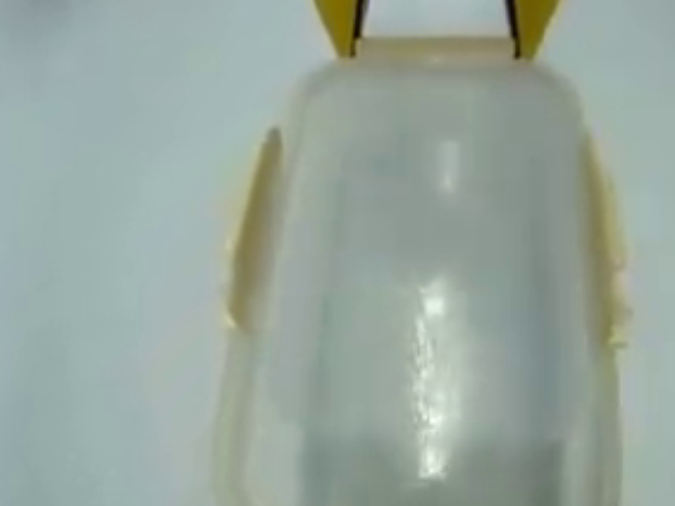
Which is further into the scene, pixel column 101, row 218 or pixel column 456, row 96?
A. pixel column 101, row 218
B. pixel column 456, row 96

A. pixel column 101, row 218

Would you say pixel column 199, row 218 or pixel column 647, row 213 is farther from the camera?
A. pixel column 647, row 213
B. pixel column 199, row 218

B. pixel column 199, row 218

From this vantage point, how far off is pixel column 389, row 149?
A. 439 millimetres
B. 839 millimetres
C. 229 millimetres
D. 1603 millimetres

C. 229 millimetres

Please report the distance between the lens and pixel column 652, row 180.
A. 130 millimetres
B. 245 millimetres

B. 245 millimetres

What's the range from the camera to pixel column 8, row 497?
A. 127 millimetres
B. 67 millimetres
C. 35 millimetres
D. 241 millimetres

D. 241 millimetres

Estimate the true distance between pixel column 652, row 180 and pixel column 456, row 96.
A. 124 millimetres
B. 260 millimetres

A. 124 millimetres

